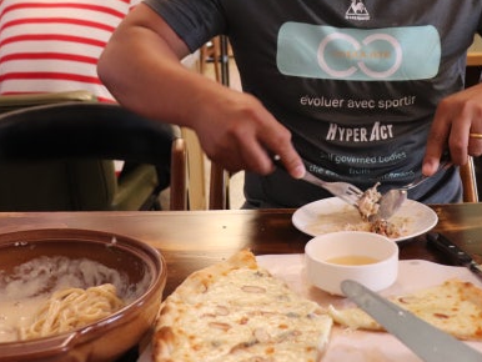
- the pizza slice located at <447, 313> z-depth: 1.03 m
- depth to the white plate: 1.30 m
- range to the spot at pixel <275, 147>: 1.31 m
